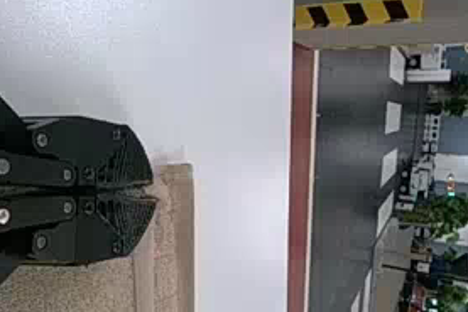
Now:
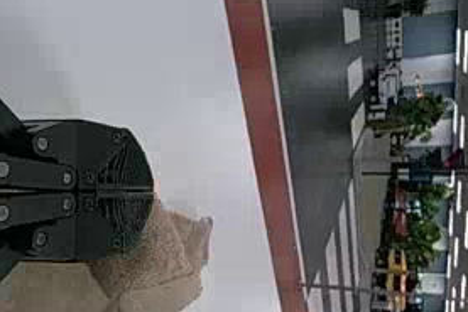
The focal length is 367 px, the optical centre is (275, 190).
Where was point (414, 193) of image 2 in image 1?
[433, 290]
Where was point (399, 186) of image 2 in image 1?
[417, 280]
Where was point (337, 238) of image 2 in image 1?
out of view
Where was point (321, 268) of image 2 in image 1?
out of view
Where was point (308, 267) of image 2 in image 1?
out of view
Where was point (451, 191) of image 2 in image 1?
out of view
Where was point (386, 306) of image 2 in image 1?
out of view
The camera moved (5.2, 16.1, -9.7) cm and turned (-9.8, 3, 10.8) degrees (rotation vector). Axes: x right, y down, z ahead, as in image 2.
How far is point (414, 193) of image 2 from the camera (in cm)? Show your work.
In image 1: (433, 290)
Lens distortion: small
Without the rotation = (433, 290) rotated by (9.8, -3, -10.8) degrees = (417, 196)
Disparity in x = 417 − 414 = 3 px, too small to triangulate
Depth by eye ≈ 1310.3 cm
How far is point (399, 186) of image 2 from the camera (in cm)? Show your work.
In image 1: (417, 280)
Lens distortion: small
Without the rotation = (417, 280) rotated by (9.8, -3, -10.8) degrees = (401, 190)
Disparity in y = 190 − 186 = 4 px, too small to triangulate
Depth by eye ≈ 1322.3 cm
